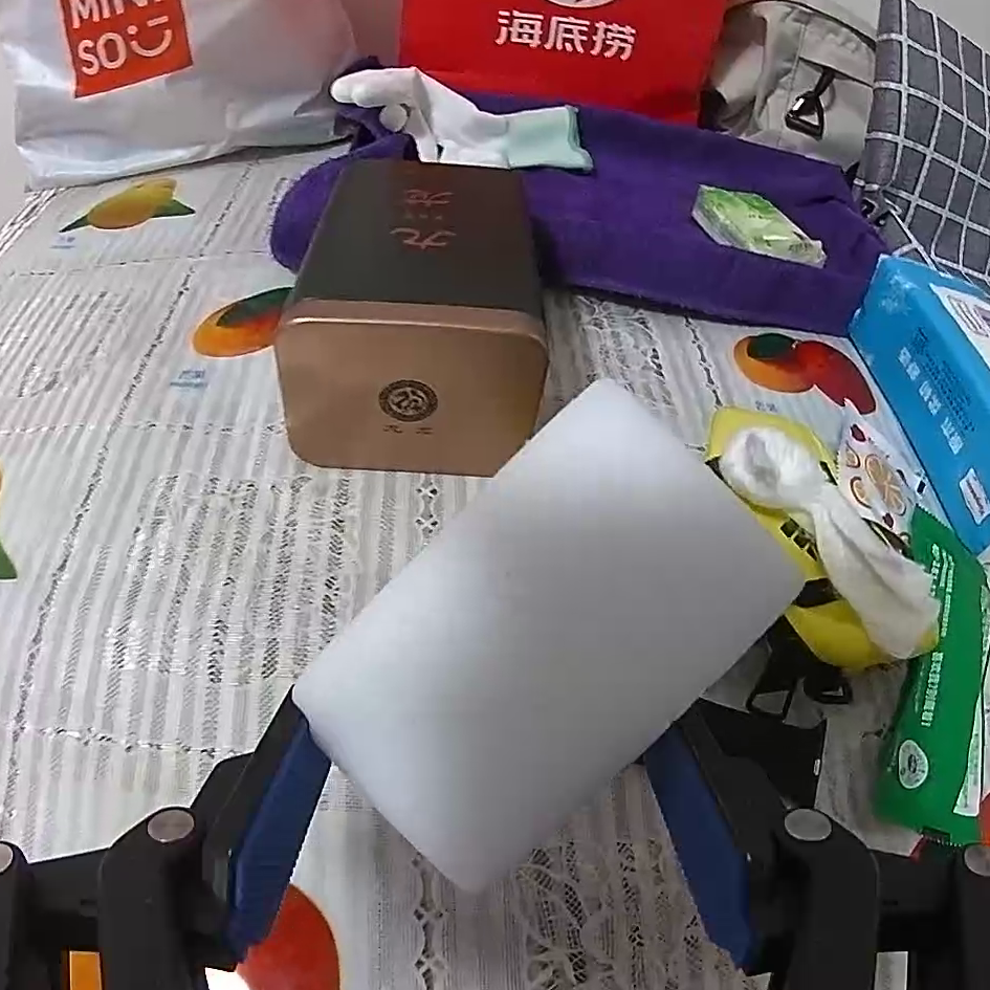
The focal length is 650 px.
A grasp on the white sponge block requires a jaw opening of about 4.6 cm.
Between the white sponge block and the purple towel, the object deeper in the scene is the purple towel.
